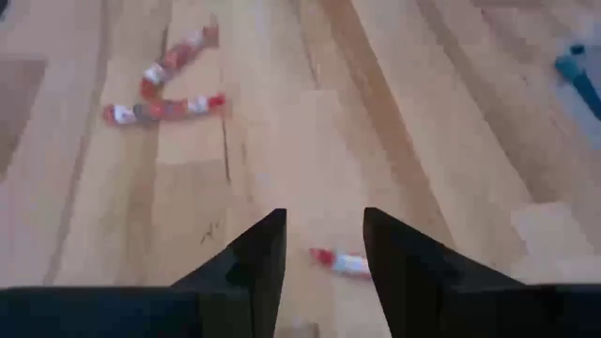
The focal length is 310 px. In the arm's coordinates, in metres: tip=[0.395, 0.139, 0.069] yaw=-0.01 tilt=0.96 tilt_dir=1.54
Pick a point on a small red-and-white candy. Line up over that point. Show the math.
Small red-and-white candy: pixel (340, 263)
Going straight down, the gripper lands at: (314, 276)
Gap right in the picture ≈ 0.015 m
Gap up in the picture ≈ 0.006 m
Picture right, in the arm's axes = (cos(yaw), sin(yaw)) = (cos(-0.01), sin(-0.01)) = (1.000, -0.010)
Picture up, in the arm's axes = (-sin(yaw), cos(yaw)) = (0.010, 1.000)
Move = gap right × picture right + gap up × picture up = 0.015 × (1.000, -0.010) + 0.006 × (0.010, 1.000) = (0.015, 0.006) m
Goal = tip + move = (0.395, 0.139) + (0.015, 0.006) = (0.410, 0.145) m
Length of the move = √(0.015² + 0.006²) = 0.016 m
Lined up already (within 0.02 m)? 0.016 < 0.02, so yes
